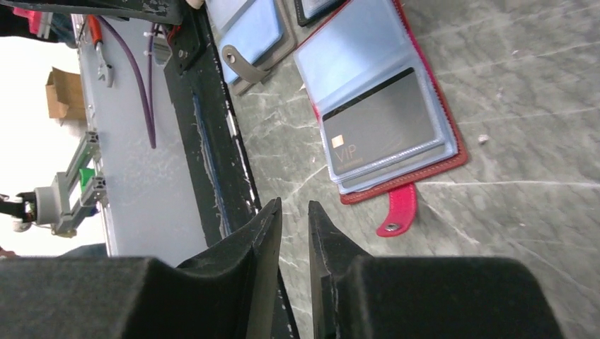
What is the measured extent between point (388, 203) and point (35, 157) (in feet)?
8.919

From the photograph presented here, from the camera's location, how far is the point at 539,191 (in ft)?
0.576

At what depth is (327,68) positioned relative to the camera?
0.258 meters

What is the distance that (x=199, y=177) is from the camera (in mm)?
418

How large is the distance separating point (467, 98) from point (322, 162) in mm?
128

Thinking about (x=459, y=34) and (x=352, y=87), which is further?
(x=352, y=87)

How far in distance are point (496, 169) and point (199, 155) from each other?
1.141 ft

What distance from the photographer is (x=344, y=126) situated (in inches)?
9.76

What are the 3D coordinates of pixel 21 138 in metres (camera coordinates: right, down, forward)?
(-1.986, -0.205, 2.124)

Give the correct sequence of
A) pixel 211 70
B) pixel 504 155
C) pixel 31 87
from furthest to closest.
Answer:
pixel 31 87 > pixel 211 70 > pixel 504 155

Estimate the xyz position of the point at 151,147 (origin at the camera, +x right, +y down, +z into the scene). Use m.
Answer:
(-0.265, -0.035, 0.527)

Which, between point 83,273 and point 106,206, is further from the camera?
point 106,206

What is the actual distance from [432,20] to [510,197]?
0.424 feet

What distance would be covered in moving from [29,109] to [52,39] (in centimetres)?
140.0

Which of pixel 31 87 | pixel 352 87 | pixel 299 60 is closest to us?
pixel 352 87

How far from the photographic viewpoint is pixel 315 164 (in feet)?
0.941

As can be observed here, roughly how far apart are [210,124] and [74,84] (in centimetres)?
257.7

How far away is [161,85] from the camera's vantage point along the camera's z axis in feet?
1.624

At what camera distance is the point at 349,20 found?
0.240 m

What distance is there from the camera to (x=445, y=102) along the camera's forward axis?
0.208m

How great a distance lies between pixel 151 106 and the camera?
1.721 ft

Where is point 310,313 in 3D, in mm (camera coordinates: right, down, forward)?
(5, 141, 295)

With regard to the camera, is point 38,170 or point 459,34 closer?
point 459,34

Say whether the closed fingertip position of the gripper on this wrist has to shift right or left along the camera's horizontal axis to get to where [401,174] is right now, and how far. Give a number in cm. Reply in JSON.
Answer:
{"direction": "right", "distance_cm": 7.4}

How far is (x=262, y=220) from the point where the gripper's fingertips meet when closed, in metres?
0.038

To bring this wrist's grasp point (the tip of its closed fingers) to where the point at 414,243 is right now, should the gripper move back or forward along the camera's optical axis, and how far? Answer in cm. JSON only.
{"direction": "forward", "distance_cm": 7.6}

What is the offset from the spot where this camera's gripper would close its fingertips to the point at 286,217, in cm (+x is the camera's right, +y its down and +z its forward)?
(-1.4, 3.2, 16.6)
